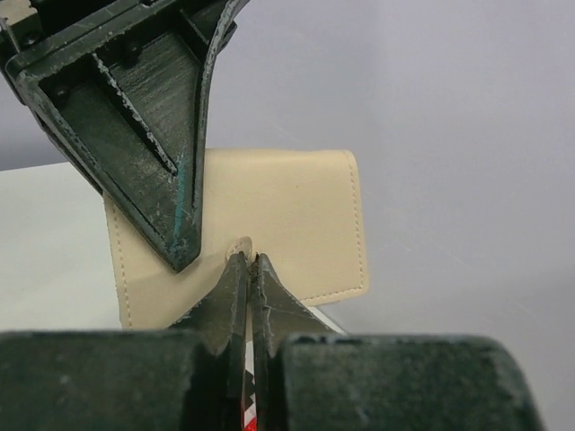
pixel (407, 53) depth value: 25.1 inches
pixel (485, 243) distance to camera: 25.9 inches
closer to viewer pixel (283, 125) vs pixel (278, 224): pixel (278, 224)
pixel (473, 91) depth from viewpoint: 24.3 inches
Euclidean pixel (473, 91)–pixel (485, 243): 9.5 inches
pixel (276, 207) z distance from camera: 6.1 inches
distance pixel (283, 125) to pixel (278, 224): 24.0 inches
